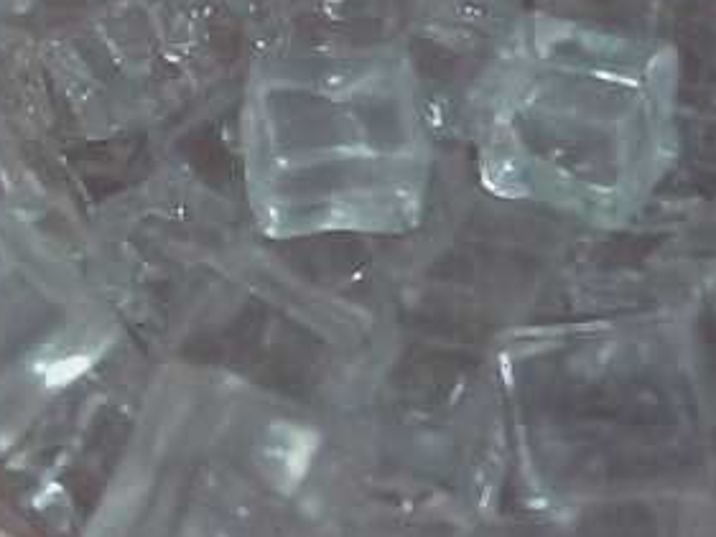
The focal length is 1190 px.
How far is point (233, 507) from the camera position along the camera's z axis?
131 millimetres

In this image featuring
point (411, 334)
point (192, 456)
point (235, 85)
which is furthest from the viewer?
point (235, 85)

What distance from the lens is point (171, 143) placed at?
17.5 cm

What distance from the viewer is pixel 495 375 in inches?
5.87

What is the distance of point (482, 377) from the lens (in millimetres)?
149

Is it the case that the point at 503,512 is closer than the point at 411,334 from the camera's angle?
Yes

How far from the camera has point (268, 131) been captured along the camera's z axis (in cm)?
16.8

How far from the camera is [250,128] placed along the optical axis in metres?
0.170

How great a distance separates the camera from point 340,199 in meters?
0.168

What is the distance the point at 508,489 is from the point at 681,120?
0.232 ft

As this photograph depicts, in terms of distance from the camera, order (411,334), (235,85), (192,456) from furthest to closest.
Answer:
(235,85) > (411,334) > (192,456)

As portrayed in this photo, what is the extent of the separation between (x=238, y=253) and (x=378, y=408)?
3.1 cm

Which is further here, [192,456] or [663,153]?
[663,153]

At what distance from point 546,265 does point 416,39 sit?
0.138 ft

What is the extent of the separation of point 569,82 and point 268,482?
0.249ft

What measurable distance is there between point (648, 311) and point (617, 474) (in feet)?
0.074

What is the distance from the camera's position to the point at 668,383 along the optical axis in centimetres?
14.3

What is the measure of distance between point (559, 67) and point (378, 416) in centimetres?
6.0

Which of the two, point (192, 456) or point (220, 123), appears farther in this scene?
point (220, 123)

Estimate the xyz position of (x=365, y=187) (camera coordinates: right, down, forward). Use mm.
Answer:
(1, -12, 168)

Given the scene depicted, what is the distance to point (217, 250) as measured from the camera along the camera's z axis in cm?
16.5

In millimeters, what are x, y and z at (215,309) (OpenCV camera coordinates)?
(-19, 5, 161)

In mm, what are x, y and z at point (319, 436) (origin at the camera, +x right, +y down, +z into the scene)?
(-4, 19, 134)
